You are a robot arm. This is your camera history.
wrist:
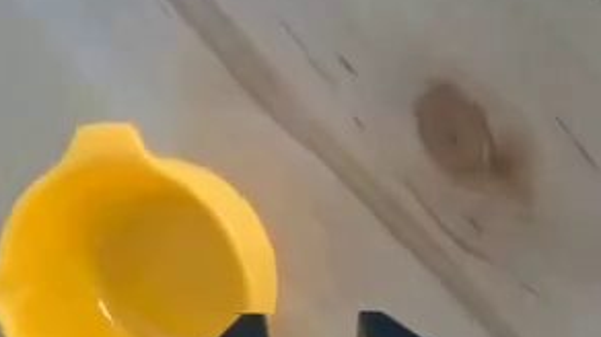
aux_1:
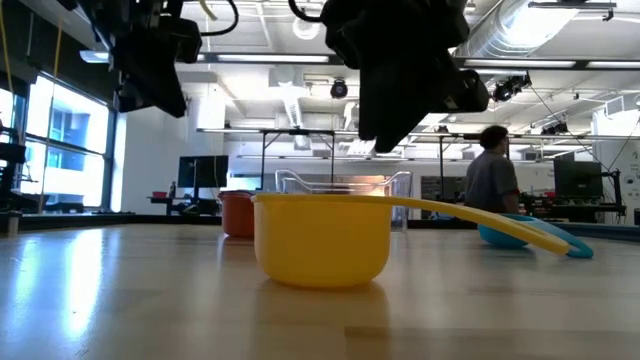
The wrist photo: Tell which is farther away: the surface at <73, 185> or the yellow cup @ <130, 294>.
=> yellow cup @ <130, 294>
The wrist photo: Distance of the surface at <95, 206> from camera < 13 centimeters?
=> No.
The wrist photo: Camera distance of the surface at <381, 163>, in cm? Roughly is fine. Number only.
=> 18
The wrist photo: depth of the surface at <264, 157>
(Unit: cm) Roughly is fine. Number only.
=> 19
